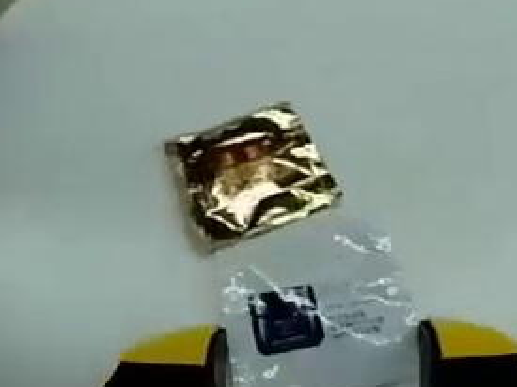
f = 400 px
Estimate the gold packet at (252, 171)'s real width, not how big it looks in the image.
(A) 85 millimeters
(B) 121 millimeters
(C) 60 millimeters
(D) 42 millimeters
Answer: (C) 60 millimeters
